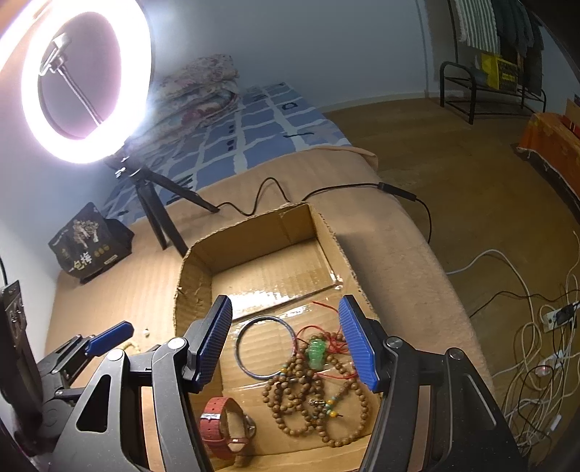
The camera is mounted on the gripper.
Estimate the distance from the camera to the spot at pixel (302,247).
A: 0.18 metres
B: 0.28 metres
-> B: 0.28 metres
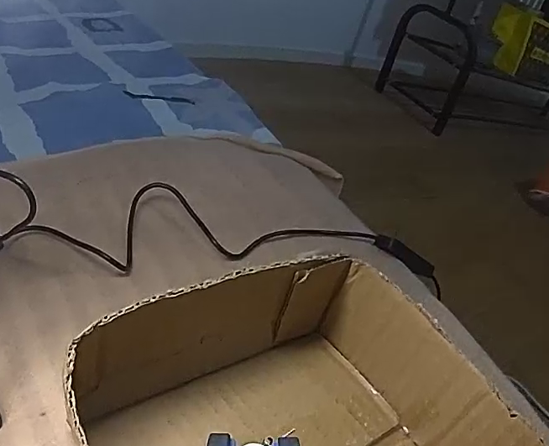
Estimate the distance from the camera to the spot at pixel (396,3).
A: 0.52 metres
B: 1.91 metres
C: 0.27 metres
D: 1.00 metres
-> B: 1.91 metres
